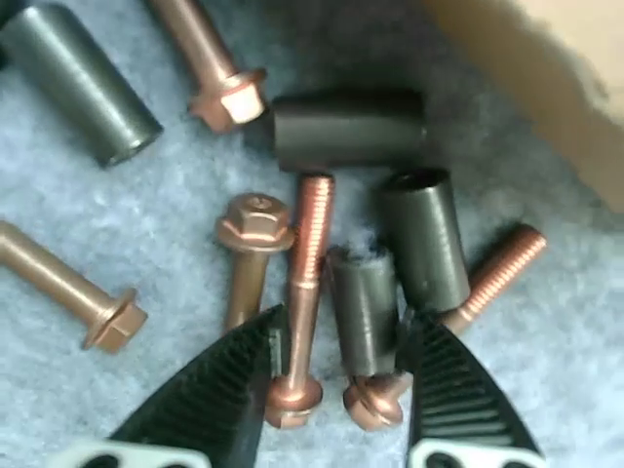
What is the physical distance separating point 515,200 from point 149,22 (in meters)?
0.103

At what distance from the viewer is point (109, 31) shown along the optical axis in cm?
10.4

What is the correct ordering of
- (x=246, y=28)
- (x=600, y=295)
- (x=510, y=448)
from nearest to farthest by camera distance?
(x=510, y=448), (x=246, y=28), (x=600, y=295)

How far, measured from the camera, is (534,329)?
0.134 meters

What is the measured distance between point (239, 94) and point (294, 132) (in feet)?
0.047

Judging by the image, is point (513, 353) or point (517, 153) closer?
point (517, 153)

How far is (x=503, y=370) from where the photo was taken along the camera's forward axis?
139 millimetres

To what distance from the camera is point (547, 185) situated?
0.118m

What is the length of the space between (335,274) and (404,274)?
1.8 centimetres

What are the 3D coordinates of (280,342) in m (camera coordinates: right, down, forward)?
(-0.011, 0.028, 0.111)

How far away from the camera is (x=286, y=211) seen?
111mm

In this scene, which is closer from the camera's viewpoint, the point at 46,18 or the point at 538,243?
the point at 46,18

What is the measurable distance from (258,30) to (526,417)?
143 millimetres

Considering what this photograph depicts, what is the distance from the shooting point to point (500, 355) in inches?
5.40

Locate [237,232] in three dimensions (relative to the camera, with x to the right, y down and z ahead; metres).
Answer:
(-0.021, 0.000, 0.108)

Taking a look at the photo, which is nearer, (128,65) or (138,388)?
(128,65)

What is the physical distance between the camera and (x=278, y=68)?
10.7cm

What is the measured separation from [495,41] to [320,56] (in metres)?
0.044

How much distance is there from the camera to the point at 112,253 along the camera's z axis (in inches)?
4.91

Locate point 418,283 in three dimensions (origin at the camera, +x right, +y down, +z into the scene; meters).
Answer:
(0.025, 0.013, 0.113)

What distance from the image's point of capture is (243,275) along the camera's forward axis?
116 mm

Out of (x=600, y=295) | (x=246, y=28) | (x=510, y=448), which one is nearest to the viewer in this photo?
(x=510, y=448)

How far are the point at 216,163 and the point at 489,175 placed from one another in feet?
0.237
